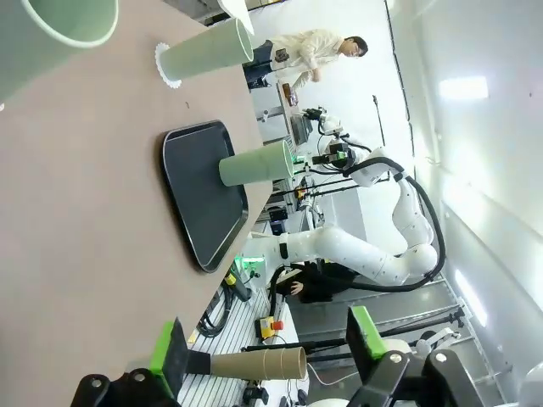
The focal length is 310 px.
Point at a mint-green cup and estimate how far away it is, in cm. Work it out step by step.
Pixel: (268, 163)
Edge pixels: (252, 150), (258, 181)
Size in the image = sqrt((258 - 252)^2 + (181 - 150)^2) = 32 px
Real size: about 6.9 cm
Depth = focal length * real size / size in the image = 310 * 6.9 / 32 = 66.8 cm
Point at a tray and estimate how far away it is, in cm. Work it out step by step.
Pixel: (212, 209)
Edge pixels: (188, 127), (224, 255)
Size in the image = sqrt((224 - 188)^2 + (255 - 127)^2) = 133 px
Real size: about 26.0 cm
Depth = focal length * real size / size in the image = 310 * 26.0 / 133 = 60.6 cm
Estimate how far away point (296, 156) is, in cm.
272.8
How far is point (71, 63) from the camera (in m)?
0.285
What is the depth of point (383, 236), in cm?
363.5
